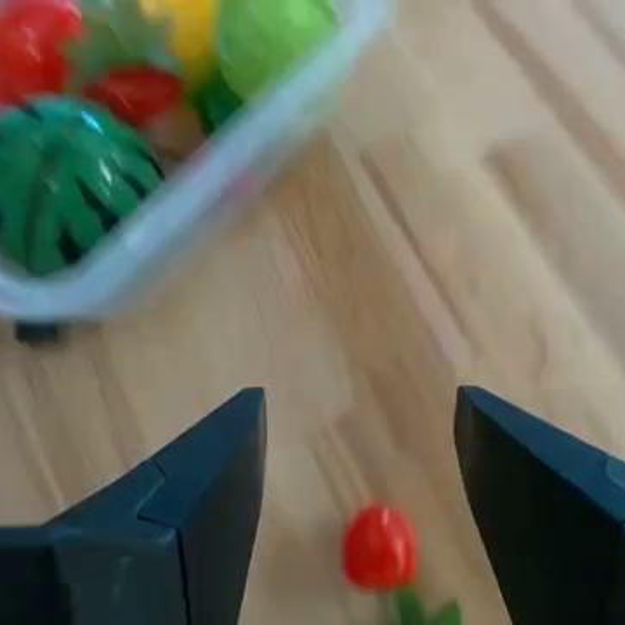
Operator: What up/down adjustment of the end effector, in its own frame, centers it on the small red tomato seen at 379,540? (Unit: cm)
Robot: down 7.1 cm
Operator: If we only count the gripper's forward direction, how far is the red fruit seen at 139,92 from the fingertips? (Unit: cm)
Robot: 12.2 cm
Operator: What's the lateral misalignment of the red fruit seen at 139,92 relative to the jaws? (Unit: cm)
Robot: left 7.3 cm
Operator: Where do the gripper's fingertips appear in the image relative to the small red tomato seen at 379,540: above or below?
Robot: above
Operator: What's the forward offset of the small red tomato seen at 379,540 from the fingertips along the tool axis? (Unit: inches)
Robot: 1.7 in
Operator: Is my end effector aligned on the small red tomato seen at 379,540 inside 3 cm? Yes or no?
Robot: no
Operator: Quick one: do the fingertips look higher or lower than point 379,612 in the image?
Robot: higher
